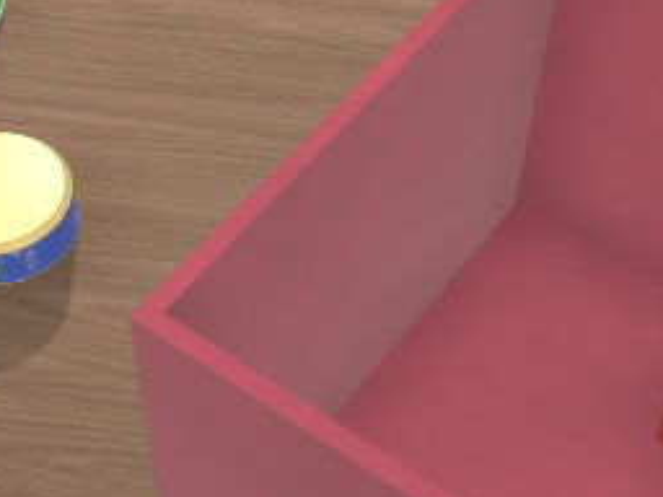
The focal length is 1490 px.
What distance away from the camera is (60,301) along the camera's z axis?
79.3cm

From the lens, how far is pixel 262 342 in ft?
2.03

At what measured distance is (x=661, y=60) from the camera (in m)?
0.70

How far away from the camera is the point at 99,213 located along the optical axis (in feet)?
2.73

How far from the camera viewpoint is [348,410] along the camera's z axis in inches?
29.63

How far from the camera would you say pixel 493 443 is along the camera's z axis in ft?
2.44

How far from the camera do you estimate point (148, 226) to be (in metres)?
0.83
